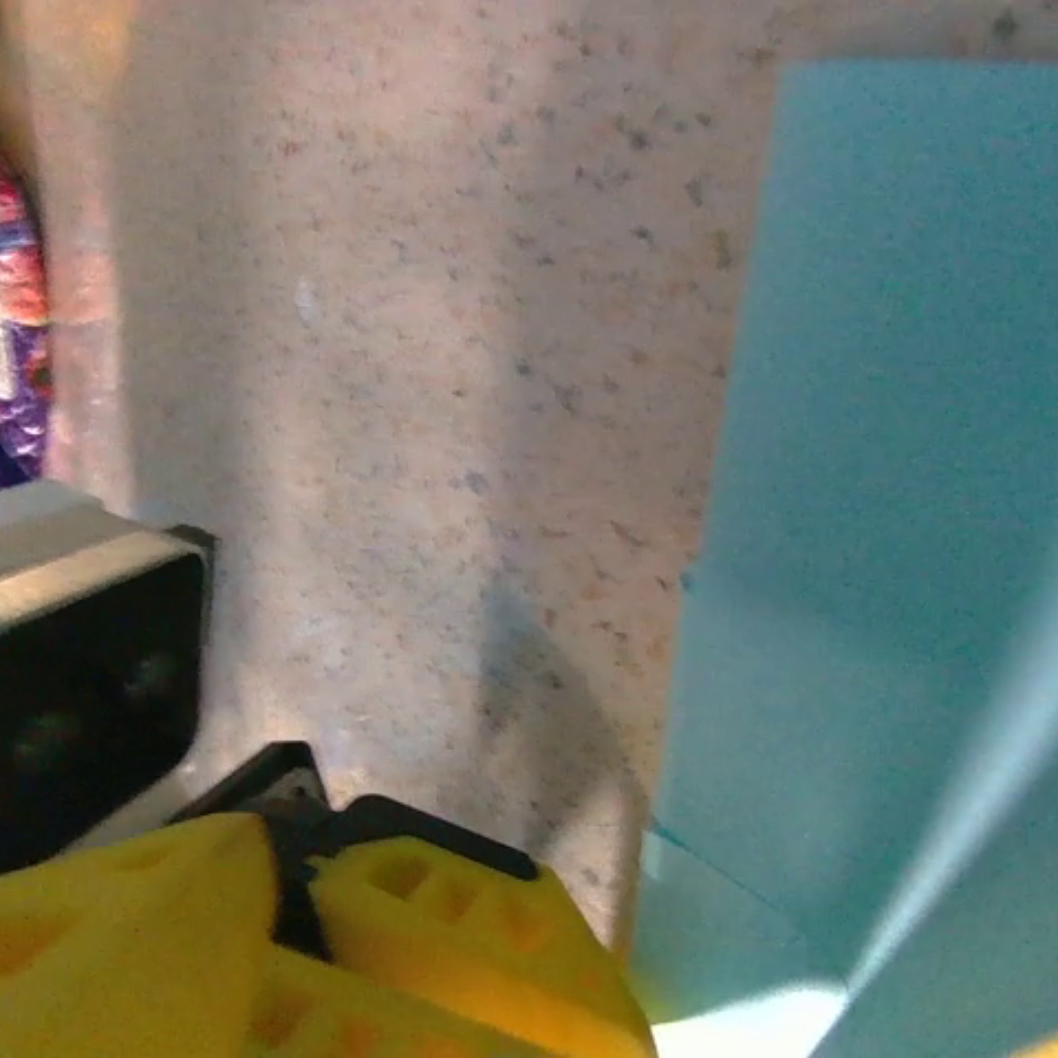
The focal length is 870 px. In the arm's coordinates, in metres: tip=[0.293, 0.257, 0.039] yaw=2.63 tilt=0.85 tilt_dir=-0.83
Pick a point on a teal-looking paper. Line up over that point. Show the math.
Teal-looking paper: pixel (990, 693)
Spot straight below the gripper: (785, 765)
Offset right in the picture: about 0.026 m
Offset up in the picture: about 0.018 m
Picture right, in the arm's axes = (cos(yaw), sin(yaw)) = (cos(2.63), sin(2.63)) = (-0.872, 0.490)
Picture up, in the arm's axes = (-sin(yaw), cos(yaw)) = (-0.490, -0.872)
Move = offset right * picture right + offset up * picture up = 0.026 * (-0.872, 0.490) + 0.018 * (-0.490, -0.872) = (-0.031, -0.003) m
Target = tip + move = (0.293, 0.257) + (-0.031, -0.003) = (0.262, 0.254) m
Distance to move = sqrt((-0.031)^2 + (-0.003)^2) = 0.031 m
Already lined up (within 0.02 m)? 0.031 >= 0.02, so no
